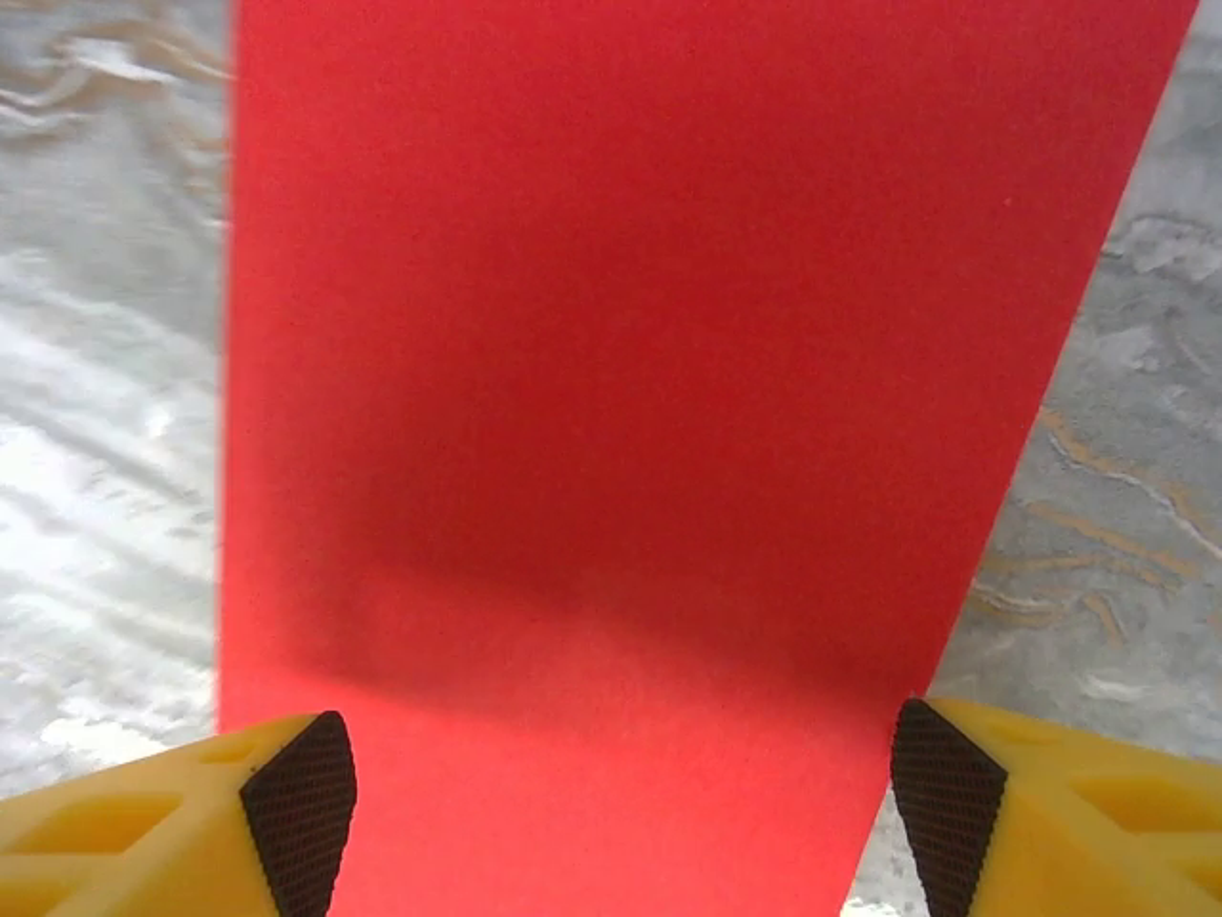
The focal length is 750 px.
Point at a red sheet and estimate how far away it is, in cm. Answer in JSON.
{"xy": [652, 316], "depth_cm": 8.6}
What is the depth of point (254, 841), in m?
0.071
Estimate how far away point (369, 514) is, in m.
0.097
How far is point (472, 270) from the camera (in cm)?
8.6
